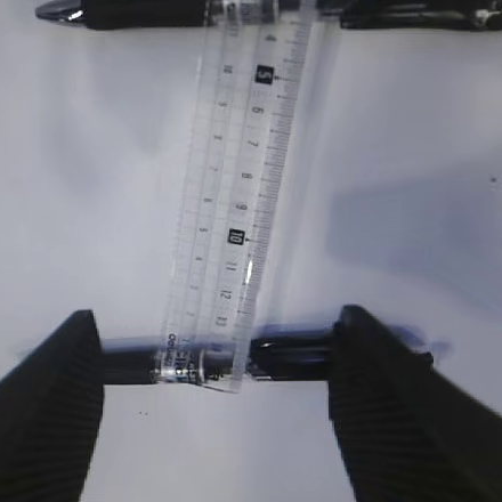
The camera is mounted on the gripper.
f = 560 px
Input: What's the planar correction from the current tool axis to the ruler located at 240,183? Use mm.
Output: right: 11, up: 6
